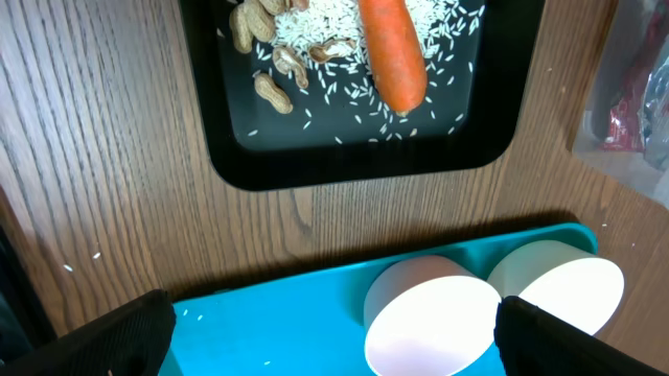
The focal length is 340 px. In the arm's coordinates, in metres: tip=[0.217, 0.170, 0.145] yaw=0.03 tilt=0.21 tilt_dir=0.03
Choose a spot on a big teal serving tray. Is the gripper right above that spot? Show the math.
Big teal serving tray: at (279, 327)
Going straight down, the gripper lands at: (287, 142)
Offset right in the image ≈ -0.016 m
Offset up in the image ≈ -0.171 m
Image right, in the arm's axes = (cos(yaw), sin(yaw)) = (cos(0.03), sin(0.03)) = (1.000, 0.030)
Image up, in the arm's axes = (-sin(yaw), cos(yaw)) = (-0.030, 1.000)
Move = offset right × image right + offset up × image up = -0.016 × (1.000, 0.030) + (-0.171) × (-0.030, 1.000) = (-0.011, -0.171) m
Goal = tip + move = (0.217, 0.170) + (-0.011, -0.171) = (0.206, -0.001) m
Distance to move = √((-0.011)² + (-0.171)²) = 0.171 m
Lined up (within 0.02 m)? 0.171 ≥ 0.02, so no
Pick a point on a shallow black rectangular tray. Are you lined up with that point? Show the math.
Shallow black rectangular tray: at (282, 161)
Going straight down, the gripper lands at: (287, 142)
Offset right in the image ≈ -0.004 m
Offset up in the image ≈ -0.011 m
Image right, in the arm's axes = (cos(yaw), sin(yaw)) = (cos(0.03), sin(0.03)) = (1.000, 0.030)
Image up, in the arm's axes = (-sin(yaw), cos(yaw)) = (-0.030, 1.000)
Move = offset right × image right + offset up × image up = -0.004 × (1.000, 0.030) + (-0.011) × (-0.030, 1.000) = (-0.004, -0.011) m
Goal = tip + move = (0.217, 0.170) + (-0.004, -0.011) = (0.213, 0.159) m
Distance to move = √((-0.004)² + (-0.011)²) = 0.012 m
Lined up (within 0.02 m)? 0.012 < 0.02, so yes
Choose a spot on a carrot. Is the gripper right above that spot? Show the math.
Carrot: at (393, 45)
Going straight down, the gripper lands at: (287, 142)
Offset right in the image ≈ 0.059 m
Offset up in the image ≈ 0.062 m
Image right, in the arm's axes = (cos(yaw), sin(yaw)) = (cos(0.03), sin(0.03)) = (1.000, 0.030)
Image up, in the arm's axes = (-sin(yaw), cos(yaw)) = (-0.030, 1.000)
Move = offset right × image right + offset up × image up = 0.059 × (1.000, 0.030) + 0.062 × (-0.030, 1.000) = (0.057, 0.064) m
Goal = tip + move = (0.217, 0.170) + (0.057, 0.064) = (0.274, 0.234) m
Distance to move = √(0.057² + 0.064²) = 0.086 m
Lined up (within 0.02 m)? 0.086 ≥ 0.02, so no
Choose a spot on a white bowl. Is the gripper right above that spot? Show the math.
White bowl: at (566, 280)
Going straight down, the gripper lands at: (287, 142)
Offset right in the image ≈ 0.221 m
Offset up in the image ≈ -0.118 m
Image right, in the arm's axes = (cos(yaw), sin(yaw)) = (cos(0.03), sin(0.03)) = (1.000, 0.030)
Image up, in the arm's axes = (-sin(yaw), cos(yaw)) = (-0.030, 1.000)
Move = offset right × image right + offset up × image up = 0.221 × (1.000, 0.030) + (-0.118) × (-0.030, 1.000) = (0.225, -0.111) m
Goal = tip + move = (0.217, 0.170) + (0.225, -0.111) = (0.442, 0.059) m
Distance to move = √(0.225² + (-0.111)²) = 0.251 m
Lined up (within 0.02 m)? 0.251 ≥ 0.02, so no
